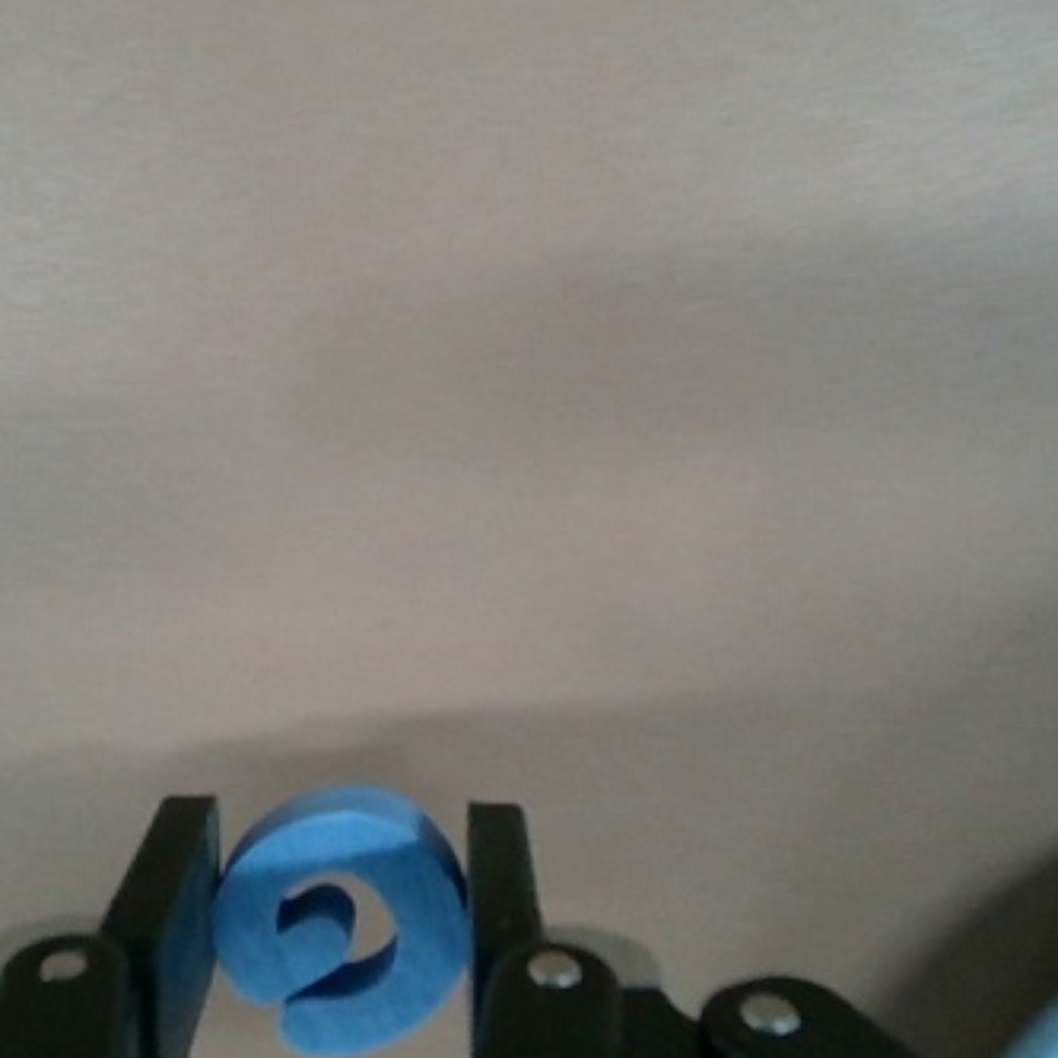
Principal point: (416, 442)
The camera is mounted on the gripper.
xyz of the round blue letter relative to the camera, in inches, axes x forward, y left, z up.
(5.7, 0.3, -2.3)
